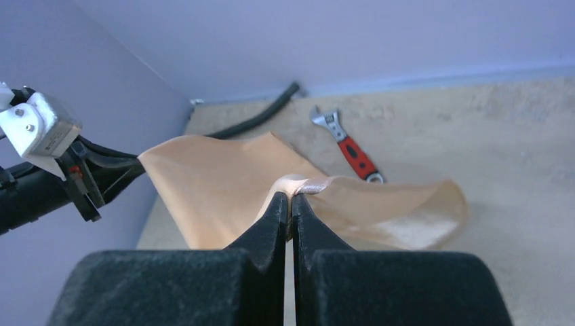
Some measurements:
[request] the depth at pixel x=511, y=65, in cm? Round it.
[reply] 52
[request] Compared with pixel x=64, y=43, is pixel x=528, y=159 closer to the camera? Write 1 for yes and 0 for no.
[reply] 1
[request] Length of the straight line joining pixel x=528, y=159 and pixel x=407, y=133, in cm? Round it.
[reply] 19
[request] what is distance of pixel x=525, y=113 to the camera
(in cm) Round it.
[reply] 48
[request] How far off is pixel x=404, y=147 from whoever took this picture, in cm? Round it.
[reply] 55
